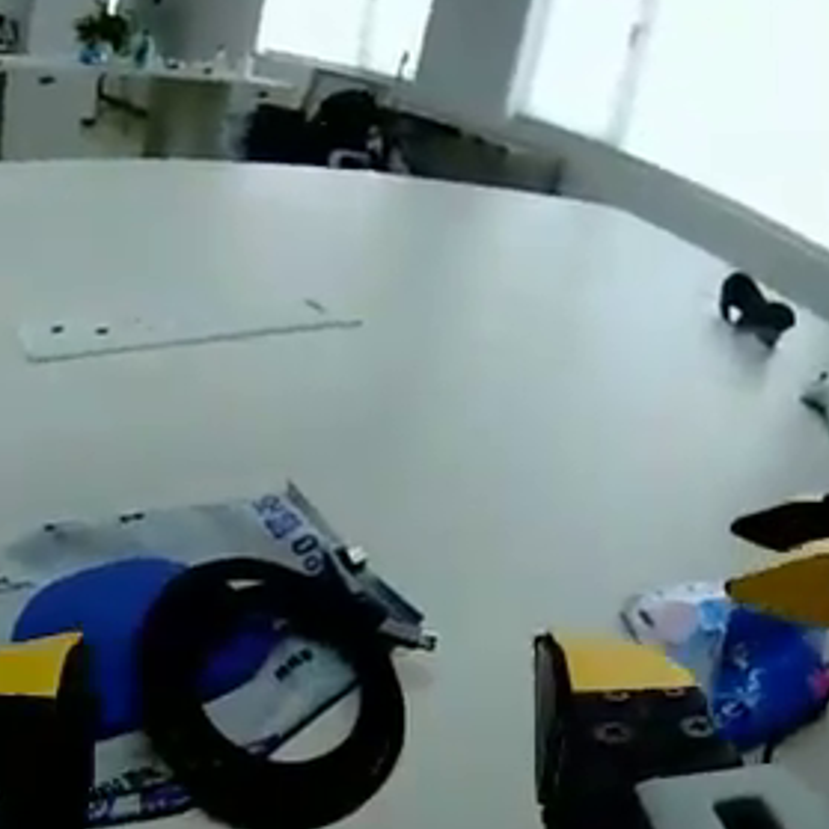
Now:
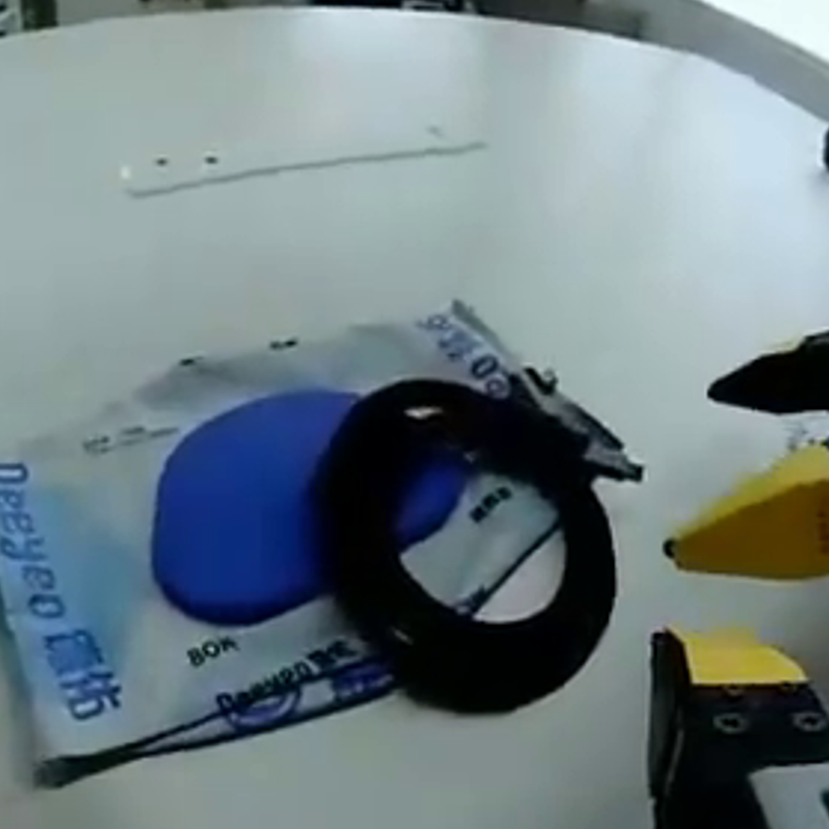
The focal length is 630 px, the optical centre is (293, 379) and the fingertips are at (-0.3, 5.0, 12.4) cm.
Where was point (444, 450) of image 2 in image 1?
[256, 617]
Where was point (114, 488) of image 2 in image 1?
out of view
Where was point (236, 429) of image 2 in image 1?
[81, 588]
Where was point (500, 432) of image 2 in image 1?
[308, 605]
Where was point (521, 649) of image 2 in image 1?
[304, 784]
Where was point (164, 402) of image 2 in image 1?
[26, 560]
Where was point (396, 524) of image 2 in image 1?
[203, 678]
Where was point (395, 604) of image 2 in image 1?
[196, 743]
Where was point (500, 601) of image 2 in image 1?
[293, 745]
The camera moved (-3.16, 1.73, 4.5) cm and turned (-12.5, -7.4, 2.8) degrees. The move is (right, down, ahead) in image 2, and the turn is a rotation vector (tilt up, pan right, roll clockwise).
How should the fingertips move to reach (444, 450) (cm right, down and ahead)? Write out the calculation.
Same point in image 1: (256, 617)
Lens distortion: small
With the camera's turn undone = (256, 617) rotated by (12.5, 7.4, -2.8) degrees = (345, 469)
Disparity in x = 345 - 444 = -99 px
Pixels from centre = 345 - 293 = 52 px
Depth = (focal length · move right - pixels from centre · move ahead) / disparity = (630 · (-3.16) - 52 · 4.5) / (-99) = (-1990.8 - 234) / (-99) = -2224.8 / (-99) = 22.5 cm
Right of the camera ≈ 5.5 cm
Down from the camera ≈ 2.6 cm
From the fingertips = (right, down, depth) - fingertips = (5.5, 2.6, 22.5) - (-0.3, 5.0, 12.4) = (5.8, -2.4, 10.1) cm
Between the fingers? no
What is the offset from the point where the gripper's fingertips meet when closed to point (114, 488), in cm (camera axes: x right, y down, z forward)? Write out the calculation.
Same point in image 1: out of view, so can't triangulate
Estimated depth ≈ 19.7 cm
Right of the camera ≈ -5.8 cm
Down from the camera ≈ 3.6 cm
From the fingertips = (right, down, depth) - fingertips = (-5.8, 3.6, 19.7) - (-0.3, 5.0, 12.4) = (-5.5, -1.4, 7.3) cm
Between the fingers? no
